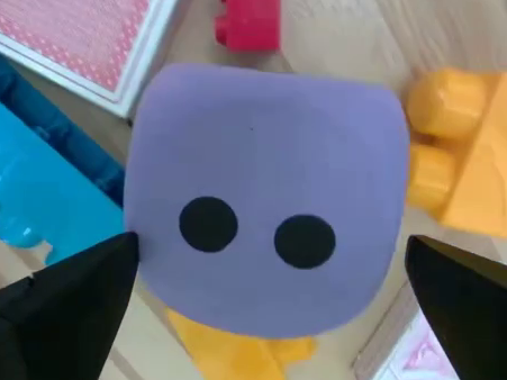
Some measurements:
> Which direction, left or right as seen in the image, should the orange block located at 498,168 be nudged to get it closer to the purple die located at 268,223? Return JSON.
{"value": "left"}
> Would a block dropped immediately to the image-left of the orange block located at 498,168 crowd the space between the orange block located at 498,168 and the purple die located at 268,223? Return JSON.
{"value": "yes"}
